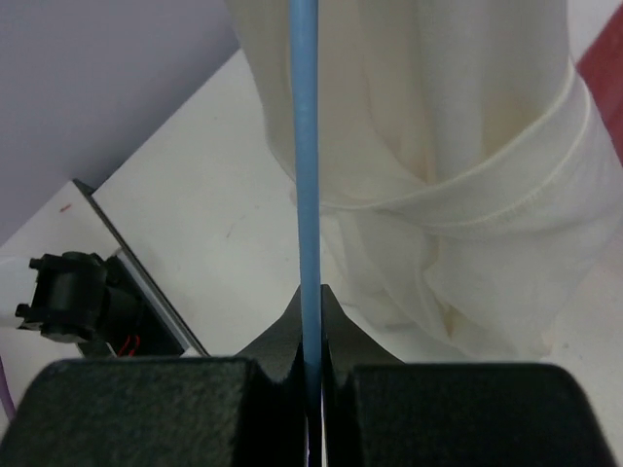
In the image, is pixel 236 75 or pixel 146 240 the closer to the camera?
pixel 146 240

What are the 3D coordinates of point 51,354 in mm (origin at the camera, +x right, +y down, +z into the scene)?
(-370, 159, 521)

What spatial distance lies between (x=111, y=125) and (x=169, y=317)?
361mm

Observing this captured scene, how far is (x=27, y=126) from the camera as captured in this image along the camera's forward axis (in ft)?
1.819

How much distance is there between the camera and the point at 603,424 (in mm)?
325

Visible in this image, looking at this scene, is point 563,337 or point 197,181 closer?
point 563,337

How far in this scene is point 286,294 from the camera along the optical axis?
45.7 cm

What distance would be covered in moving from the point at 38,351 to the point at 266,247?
0.359 metres

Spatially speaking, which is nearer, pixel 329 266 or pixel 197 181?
pixel 329 266

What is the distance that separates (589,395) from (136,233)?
581 mm

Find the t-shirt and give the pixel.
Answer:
(448, 127)

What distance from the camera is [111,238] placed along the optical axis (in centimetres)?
56.7

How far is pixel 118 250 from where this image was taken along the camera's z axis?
1.823 feet

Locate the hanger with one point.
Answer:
(304,146)

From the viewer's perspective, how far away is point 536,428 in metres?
0.031

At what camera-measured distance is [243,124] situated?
58.8 cm

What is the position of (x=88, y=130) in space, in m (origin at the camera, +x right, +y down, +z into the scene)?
(-0.374, -0.176, 0.613)

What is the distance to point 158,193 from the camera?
586 mm

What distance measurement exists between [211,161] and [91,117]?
0.710 feet
